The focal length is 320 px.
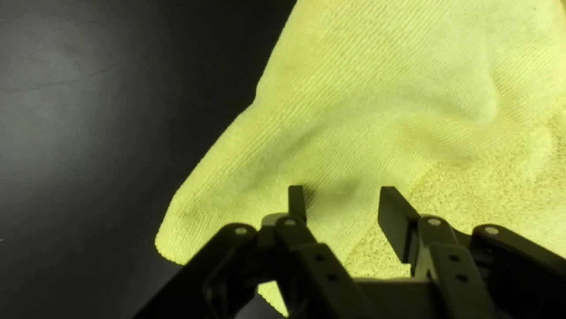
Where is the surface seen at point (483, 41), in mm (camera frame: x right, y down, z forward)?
(87, -52, 141)

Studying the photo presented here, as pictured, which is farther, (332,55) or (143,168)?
(143,168)

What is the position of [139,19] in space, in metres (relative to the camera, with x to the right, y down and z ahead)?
(-0.076, -0.074, 0.171)

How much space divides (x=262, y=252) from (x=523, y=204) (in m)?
0.158

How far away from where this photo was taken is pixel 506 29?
0.143 meters

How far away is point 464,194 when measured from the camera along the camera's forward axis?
0.183 meters

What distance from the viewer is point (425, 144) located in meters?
0.167

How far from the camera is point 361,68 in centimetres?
13.0

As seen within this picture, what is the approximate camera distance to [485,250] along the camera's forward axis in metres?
0.114

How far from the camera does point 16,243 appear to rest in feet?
0.638

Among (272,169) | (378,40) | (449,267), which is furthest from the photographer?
(272,169)

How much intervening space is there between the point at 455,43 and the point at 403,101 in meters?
0.030

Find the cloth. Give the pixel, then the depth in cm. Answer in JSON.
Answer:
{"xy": [353, 97], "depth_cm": 13.7}

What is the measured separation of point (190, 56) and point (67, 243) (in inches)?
5.28

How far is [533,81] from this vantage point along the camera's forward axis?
0.150 meters

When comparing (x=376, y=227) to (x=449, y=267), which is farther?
(x=376, y=227)

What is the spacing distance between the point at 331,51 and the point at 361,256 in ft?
0.393

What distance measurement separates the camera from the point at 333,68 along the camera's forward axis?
0.130m
